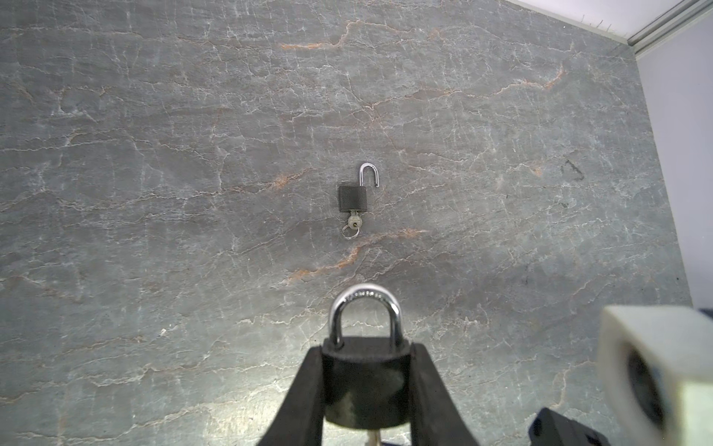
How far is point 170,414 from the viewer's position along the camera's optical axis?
0.222 meters

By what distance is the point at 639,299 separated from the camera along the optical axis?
0.396 meters

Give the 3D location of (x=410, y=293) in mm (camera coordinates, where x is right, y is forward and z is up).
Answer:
(59, 300, -83)

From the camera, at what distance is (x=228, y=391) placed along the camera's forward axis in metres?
0.236

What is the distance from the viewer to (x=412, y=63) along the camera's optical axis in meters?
0.366

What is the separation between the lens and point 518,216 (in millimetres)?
364

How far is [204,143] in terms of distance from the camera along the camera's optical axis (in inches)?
10.71

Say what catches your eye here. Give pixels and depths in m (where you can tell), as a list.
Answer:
- table [154, 154]: 0.258 m
- shackle [364, 309]
- padlock [366, 389]: 0.081 m

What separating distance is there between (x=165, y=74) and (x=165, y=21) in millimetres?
64

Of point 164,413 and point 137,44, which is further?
point 137,44

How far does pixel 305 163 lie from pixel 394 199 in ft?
0.385

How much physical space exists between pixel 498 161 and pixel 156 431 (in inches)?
19.07

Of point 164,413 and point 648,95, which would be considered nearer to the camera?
point 164,413

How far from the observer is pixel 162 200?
0.252 metres

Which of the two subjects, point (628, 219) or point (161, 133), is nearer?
point (161, 133)

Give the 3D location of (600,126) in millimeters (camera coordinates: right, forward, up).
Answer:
(431, 452, 157)

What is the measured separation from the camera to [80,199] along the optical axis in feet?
0.770

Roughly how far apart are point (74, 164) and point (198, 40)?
17.7 centimetres
